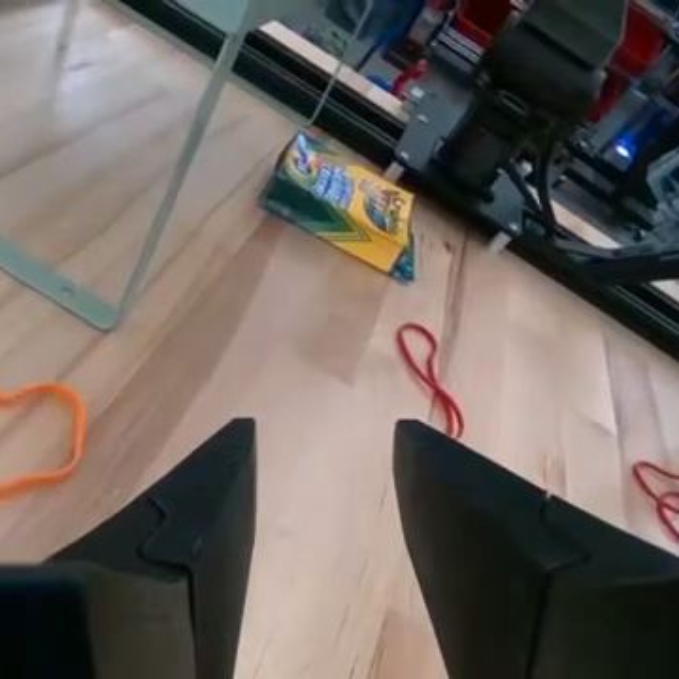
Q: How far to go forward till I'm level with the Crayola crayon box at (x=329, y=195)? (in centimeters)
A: 31.3 cm
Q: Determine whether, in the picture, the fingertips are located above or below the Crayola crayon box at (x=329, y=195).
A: below
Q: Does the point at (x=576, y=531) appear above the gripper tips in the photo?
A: no
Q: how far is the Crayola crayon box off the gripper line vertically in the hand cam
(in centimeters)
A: up by 1.1 cm
